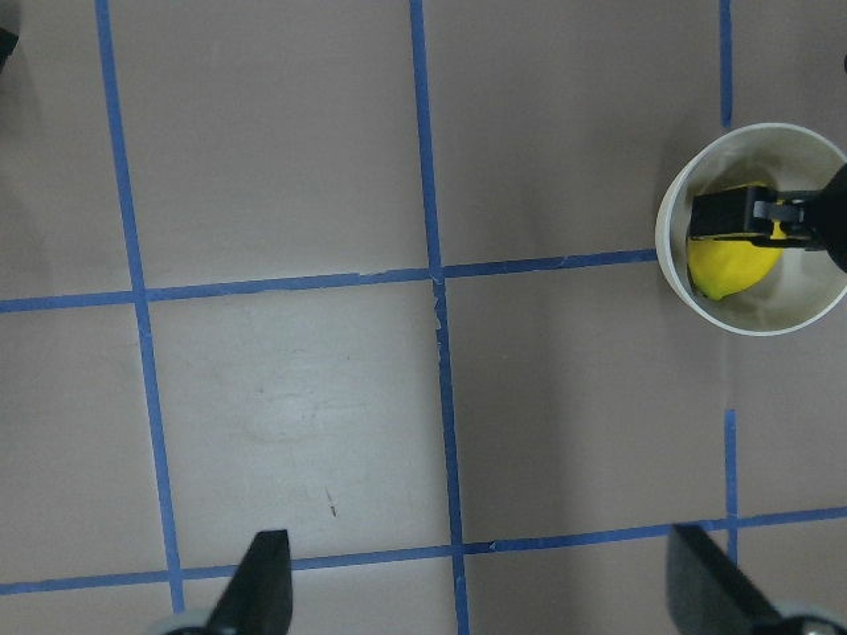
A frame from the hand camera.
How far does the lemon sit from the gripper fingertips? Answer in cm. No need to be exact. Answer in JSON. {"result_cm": 37}
